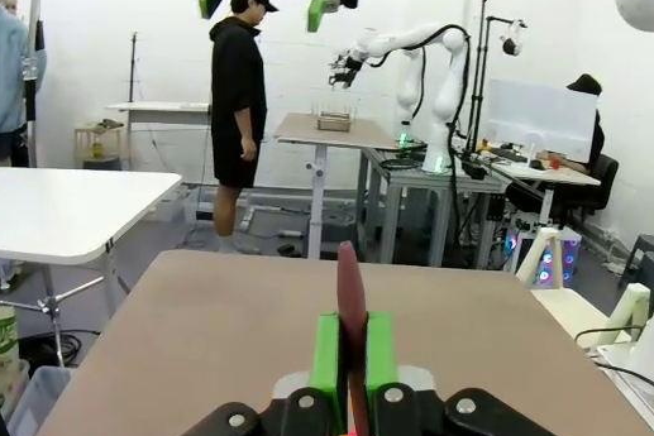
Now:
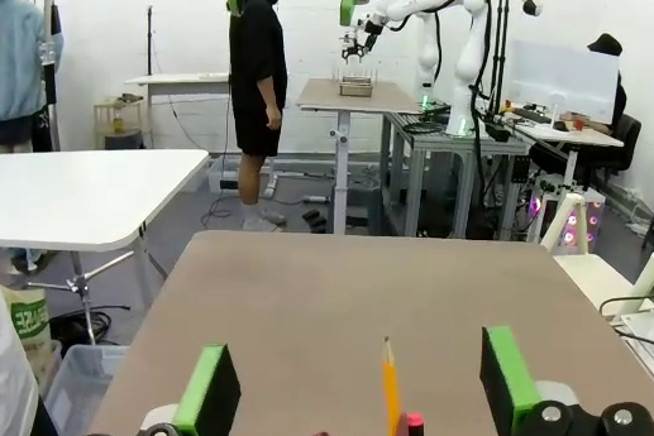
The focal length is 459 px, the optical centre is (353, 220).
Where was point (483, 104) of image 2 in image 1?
[460, 143]
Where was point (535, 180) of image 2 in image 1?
[511, 218]
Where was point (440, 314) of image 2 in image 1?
[409, 338]
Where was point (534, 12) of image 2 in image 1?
[513, 51]
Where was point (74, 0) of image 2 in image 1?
[59, 21]
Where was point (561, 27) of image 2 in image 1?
[540, 67]
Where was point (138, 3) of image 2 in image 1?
[123, 28]
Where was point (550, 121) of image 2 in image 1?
[527, 160]
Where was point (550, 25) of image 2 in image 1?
[530, 66]
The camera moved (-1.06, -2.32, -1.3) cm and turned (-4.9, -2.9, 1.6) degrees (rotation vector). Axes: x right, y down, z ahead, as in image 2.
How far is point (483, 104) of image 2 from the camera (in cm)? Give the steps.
Same point in image 1: (460, 143)
Lens distortion: too large to triangulate
Estimated depth ≈ 291.7 cm
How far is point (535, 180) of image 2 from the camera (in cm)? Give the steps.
Same point in image 1: (511, 218)
Lens distortion: too large to triangulate
Estimated depth ≈ 251.2 cm
